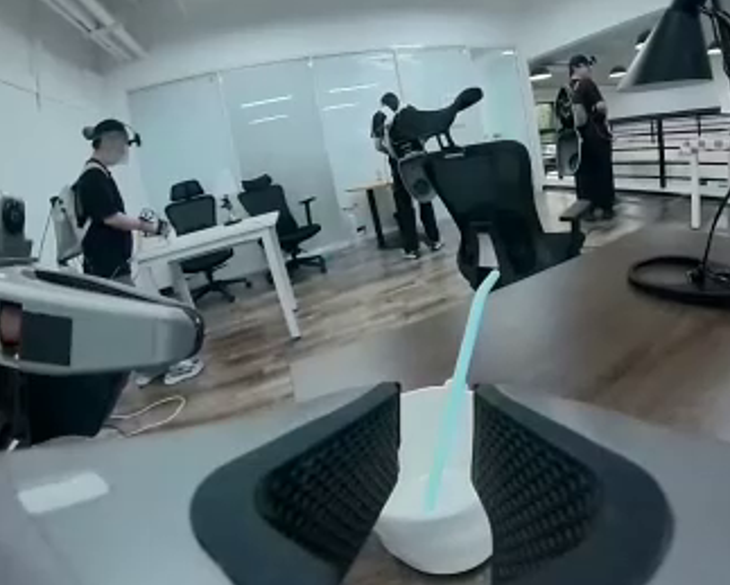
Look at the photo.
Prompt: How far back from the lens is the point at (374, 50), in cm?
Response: 344.0

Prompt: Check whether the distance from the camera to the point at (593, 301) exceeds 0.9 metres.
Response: No.

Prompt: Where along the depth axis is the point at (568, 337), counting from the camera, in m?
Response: 0.367

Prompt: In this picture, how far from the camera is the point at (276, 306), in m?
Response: 2.902

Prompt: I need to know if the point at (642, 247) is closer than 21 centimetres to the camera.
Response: No.

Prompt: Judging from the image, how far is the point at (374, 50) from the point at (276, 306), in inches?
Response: 121.1

